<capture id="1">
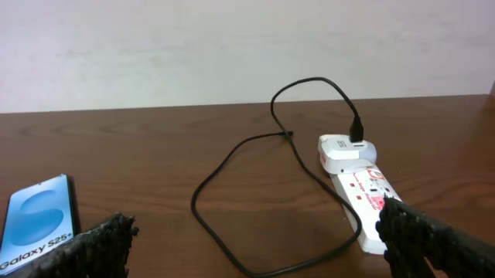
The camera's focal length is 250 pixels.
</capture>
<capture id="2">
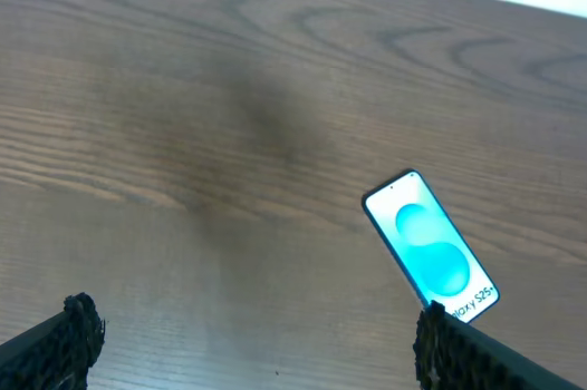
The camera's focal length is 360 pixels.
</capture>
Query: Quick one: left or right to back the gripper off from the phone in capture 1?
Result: Right.
